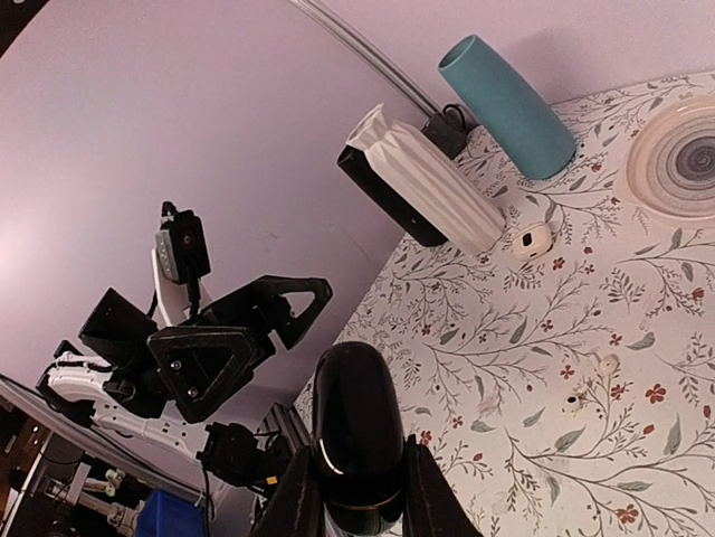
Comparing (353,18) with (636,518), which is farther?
(353,18)

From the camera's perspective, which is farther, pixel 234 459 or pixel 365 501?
pixel 234 459

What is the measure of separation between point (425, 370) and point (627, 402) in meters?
0.27

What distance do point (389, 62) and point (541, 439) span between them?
2.533 feet

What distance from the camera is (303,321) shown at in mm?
314

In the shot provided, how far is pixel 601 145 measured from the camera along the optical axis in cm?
42.8

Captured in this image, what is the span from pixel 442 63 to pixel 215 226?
0.49 m

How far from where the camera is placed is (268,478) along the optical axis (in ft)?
1.68

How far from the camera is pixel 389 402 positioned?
8.9cm

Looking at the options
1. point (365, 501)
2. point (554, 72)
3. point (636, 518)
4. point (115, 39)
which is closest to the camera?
point (365, 501)

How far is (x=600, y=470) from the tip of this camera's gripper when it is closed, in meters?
0.26

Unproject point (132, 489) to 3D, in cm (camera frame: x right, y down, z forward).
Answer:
(-82.8, 81.3, 105.8)

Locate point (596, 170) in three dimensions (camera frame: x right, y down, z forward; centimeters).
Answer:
(30.6, -12.4, 41.6)

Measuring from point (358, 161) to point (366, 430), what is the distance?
502 mm

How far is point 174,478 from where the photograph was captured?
0.69 m

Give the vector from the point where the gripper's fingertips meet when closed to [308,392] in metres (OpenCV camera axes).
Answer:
(-0.096, 0.183, 0.594)

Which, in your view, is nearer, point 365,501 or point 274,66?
point 365,501

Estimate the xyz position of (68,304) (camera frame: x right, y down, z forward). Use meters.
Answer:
(-0.561, 0.074, 0.587)

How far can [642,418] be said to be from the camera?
22.4cm

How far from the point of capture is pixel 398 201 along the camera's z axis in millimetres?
577

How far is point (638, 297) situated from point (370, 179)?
1.307 ft

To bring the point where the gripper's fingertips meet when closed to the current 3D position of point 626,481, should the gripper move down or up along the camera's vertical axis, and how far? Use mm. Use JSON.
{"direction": "down", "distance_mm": 108}

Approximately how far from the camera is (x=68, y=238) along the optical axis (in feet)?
1.89

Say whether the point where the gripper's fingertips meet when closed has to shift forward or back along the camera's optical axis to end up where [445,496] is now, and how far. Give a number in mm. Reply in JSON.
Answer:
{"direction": "back", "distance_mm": 27}

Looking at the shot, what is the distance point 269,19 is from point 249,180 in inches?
14.04

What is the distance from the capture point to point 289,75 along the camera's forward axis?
70.8 centimetres

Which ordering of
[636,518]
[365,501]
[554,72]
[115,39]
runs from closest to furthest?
[365,501]
[636,518]
[554,72]
[115,39]
